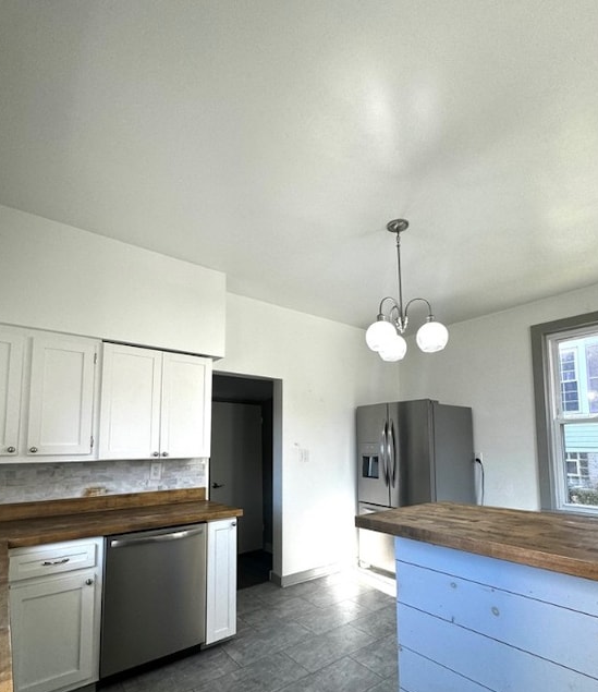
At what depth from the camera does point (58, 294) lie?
8.10 feet

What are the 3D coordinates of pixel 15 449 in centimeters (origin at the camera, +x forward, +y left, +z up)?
(222, 155, -57)

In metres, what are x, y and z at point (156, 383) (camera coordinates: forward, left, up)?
(2.83, 0.99, -0.26)

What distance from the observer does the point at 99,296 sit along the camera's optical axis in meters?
2.64

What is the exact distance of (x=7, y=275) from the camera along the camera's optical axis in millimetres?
2309

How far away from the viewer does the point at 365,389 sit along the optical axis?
187 inches

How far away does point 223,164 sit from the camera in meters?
1.97

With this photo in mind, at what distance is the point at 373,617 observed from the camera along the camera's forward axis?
10.3 feet

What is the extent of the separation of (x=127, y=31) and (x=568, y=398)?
401 cm

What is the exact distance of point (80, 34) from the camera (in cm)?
134

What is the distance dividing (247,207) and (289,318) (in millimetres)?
1926

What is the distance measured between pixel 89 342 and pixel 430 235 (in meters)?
2.30

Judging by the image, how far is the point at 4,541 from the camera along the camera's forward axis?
1939 millimetres

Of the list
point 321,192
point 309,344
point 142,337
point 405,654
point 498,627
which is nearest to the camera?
point 498,627

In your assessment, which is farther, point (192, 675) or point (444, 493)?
point (444, 493)

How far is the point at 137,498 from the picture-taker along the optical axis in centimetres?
289

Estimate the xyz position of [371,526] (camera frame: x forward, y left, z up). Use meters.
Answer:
(1.82, -0.33, -0.81)

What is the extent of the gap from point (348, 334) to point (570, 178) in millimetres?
2864

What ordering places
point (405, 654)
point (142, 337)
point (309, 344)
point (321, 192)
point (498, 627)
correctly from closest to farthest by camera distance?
point (498, 627)
point (405, 654)
point (321, 192)
point (142, 337)
point (309, 344)

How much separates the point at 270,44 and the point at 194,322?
2014 millimetres

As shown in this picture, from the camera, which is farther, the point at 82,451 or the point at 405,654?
the point at 82,451

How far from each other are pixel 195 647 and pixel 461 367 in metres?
3.50

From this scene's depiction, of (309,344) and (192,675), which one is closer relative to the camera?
(192,675)
